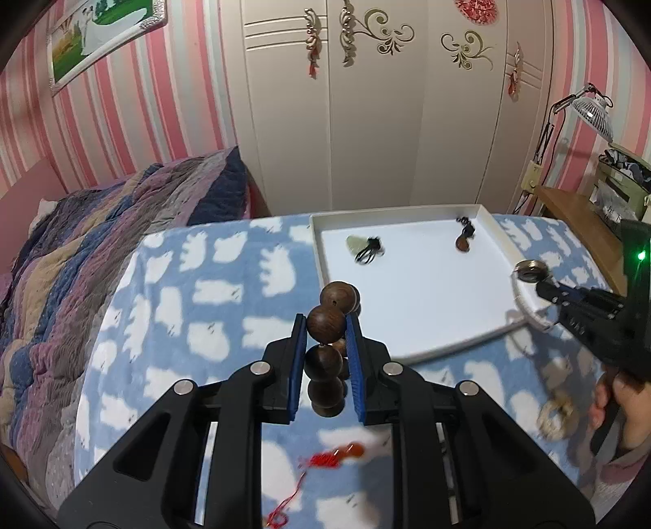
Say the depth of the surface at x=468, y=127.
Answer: Roughly 90.3 centimeters.
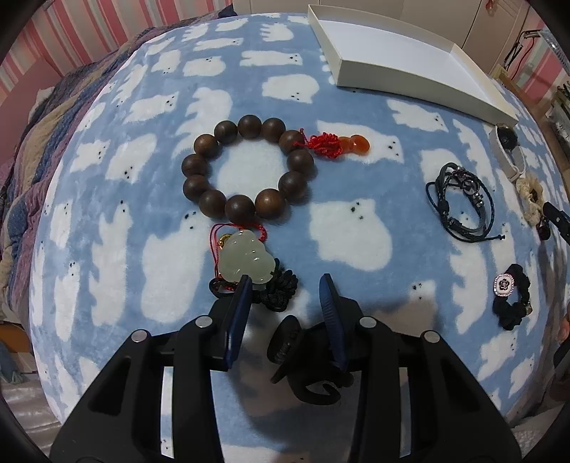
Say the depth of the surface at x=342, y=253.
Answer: Roughly 13.8 centimeters.
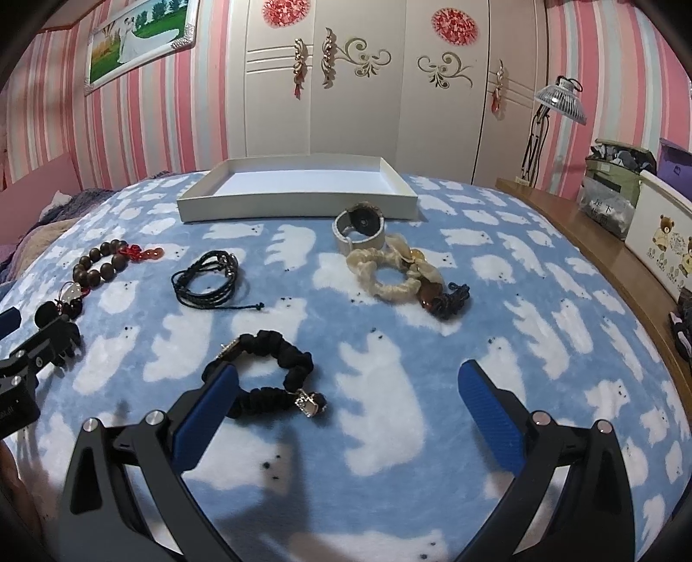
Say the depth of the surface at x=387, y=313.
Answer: Roughly 20.6 centimeters.
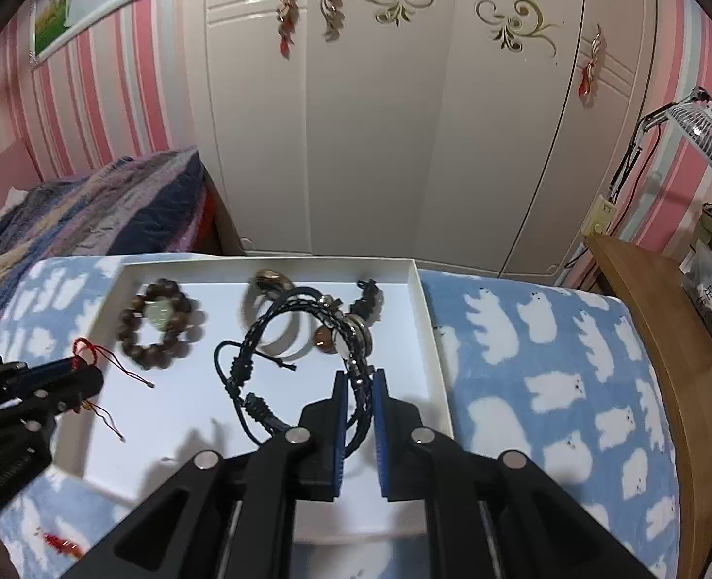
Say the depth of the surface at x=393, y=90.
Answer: Roughly 71.9 centimeters.
